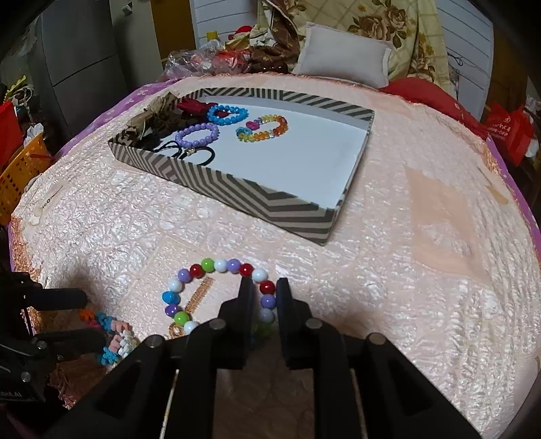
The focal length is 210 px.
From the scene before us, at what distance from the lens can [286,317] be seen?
0.277ft

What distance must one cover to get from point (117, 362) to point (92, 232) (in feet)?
0.48

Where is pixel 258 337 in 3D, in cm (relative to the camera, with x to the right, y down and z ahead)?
(-0.1, 6.1, 10.9)

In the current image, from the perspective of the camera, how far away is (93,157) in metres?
0.29

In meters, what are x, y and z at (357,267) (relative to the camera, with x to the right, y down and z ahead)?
(0.067, 0.025, 0.131)

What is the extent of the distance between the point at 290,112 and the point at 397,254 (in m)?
0.27

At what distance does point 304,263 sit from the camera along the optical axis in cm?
13.7

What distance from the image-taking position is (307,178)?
188 mm

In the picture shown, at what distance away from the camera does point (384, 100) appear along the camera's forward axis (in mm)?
365

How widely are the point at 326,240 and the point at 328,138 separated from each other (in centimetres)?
16.3

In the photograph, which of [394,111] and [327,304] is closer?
[327,304]

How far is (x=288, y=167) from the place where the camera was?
0.20 metres

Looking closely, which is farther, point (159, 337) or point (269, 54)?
point (269, 54)

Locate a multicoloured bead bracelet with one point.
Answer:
(216, 265)

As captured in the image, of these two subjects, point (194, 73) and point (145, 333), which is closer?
point (145, 333)

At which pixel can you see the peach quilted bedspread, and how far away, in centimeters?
(389, 257), 13.3 centimeters

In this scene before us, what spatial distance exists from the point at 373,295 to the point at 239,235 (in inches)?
4.14

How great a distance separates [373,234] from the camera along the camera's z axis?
0.15 metres

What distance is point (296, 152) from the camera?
0.706ft
